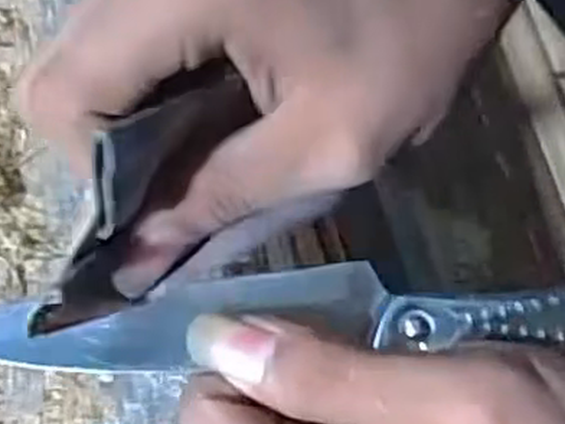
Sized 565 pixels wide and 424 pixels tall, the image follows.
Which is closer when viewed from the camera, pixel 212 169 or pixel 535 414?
pixel 535 414

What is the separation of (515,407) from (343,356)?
37 millimetres

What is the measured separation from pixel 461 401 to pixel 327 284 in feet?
0.15

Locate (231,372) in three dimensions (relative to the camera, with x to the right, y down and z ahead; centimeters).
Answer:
(-1.3, 3.9, 21.6)

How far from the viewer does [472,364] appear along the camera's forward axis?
0.20 metres

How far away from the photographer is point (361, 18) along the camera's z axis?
0.20m

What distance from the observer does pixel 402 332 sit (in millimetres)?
217

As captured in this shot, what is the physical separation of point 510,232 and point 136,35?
37.6 centimetres

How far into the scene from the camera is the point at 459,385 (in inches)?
7.65

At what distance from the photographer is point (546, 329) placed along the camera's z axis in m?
0.21

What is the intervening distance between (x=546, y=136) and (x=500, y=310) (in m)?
0.33

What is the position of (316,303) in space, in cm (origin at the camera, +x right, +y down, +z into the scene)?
(0.8, 2.3, 22.4)

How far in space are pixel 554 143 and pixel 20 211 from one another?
1.114 feet

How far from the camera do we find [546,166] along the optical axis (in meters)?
0.53

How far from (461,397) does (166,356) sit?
2.83 inches

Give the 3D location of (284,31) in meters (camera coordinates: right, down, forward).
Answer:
(0.000, -0.040, 0.197)

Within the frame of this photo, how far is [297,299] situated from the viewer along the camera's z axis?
225 mm

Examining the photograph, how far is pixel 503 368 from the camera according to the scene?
7.71 inches

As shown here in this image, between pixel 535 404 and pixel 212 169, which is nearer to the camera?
pixel 535 404

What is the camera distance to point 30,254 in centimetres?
28.7

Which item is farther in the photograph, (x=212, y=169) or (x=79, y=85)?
(x=212, y=169)
